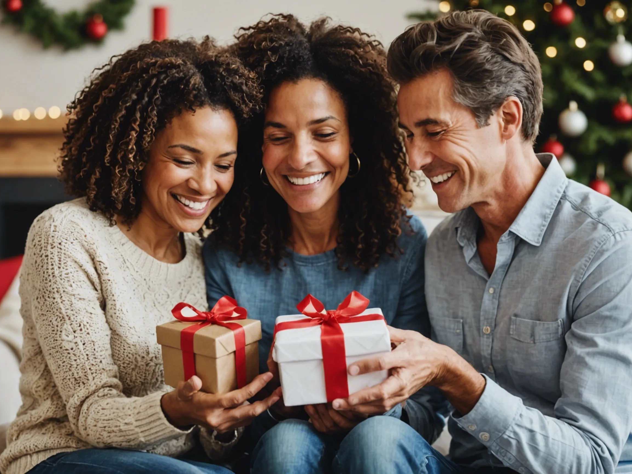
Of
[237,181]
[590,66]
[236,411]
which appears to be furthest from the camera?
[590,66]

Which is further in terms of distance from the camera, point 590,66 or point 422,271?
point 590,66

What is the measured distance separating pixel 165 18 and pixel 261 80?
4.43 feet

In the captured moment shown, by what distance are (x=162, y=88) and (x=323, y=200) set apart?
428mm

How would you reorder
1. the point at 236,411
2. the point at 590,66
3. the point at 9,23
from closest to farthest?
1. the point at 236,411
2. the point at 590,66
3. the point at 9,23

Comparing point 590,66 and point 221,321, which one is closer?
point 221,321

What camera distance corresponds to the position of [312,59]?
5.19ft

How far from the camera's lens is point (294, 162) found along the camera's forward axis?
1.51 m

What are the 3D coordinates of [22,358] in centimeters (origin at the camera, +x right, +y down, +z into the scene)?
(-61, 25, 144)

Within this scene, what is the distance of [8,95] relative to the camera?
4.06 m

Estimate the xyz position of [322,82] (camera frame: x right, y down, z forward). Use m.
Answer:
(0.01, -0.35, 1.56)

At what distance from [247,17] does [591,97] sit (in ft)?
6.55

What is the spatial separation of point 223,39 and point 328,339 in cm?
322

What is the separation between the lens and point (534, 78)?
1.44m

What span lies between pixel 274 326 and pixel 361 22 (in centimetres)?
286

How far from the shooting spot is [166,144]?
4.79ft

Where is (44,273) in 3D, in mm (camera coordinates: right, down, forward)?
(-529, 70, 1346)

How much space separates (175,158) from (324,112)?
34cm

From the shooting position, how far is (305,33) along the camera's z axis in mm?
1639

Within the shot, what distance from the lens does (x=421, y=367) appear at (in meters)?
1.21

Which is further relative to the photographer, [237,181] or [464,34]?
[237,181]

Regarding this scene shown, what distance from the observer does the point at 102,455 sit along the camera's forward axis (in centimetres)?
128

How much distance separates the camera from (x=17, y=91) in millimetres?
4060
